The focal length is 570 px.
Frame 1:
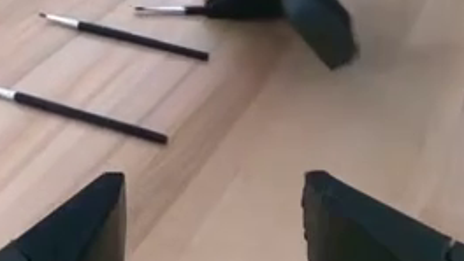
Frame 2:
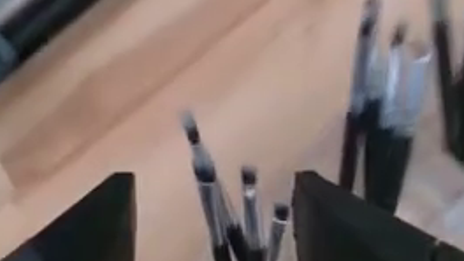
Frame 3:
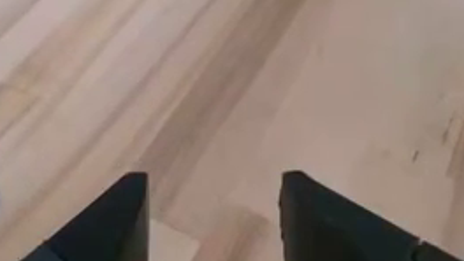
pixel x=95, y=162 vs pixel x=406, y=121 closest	pixel x=95, y=162
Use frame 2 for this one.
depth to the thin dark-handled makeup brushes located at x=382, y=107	20 cm
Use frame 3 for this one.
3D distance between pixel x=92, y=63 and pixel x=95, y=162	7 cm
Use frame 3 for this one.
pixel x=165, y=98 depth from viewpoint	30 cm
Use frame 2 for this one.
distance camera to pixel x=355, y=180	22 cm
